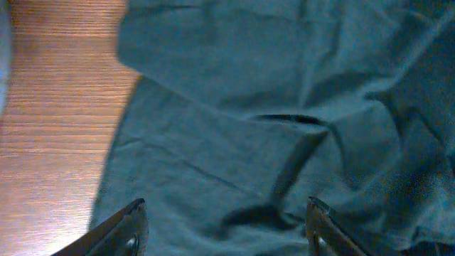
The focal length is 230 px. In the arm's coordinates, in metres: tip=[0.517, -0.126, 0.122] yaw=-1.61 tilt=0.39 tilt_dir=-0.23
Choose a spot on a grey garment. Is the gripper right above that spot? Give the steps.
Grey garment: at (291, 107)
Spot straight below the gripper: (216, 154)
Gap right in the image ≈ 0.072 m
Gap up in the image ≈ 0.046 m
Image right, in the arm's axes = (cos(yaw), sin(yaw)) = (cos(-1.61), sin(-1.61)) = (-0.039, -0.999)
Image up, in the arm's axes = (-sin(yaw), cos(yaw)) = (0.999, -0.039)
Move = gap right * image right + gap up * image up = 0.072 * (-0.039, -0.999) + 0.046 * (0.999, -0.039) = (0.043, -0.074) m
Goal = tip + move = (0.517, -0.126) + (0.043, -0.074) = (0.560, -0.200) m
Length of the move = sqrt(0.043^2 + (-0.074)^2) = 0.086 m
Lined up (within 0.02 m)? 0.086 >= 0.02, so no
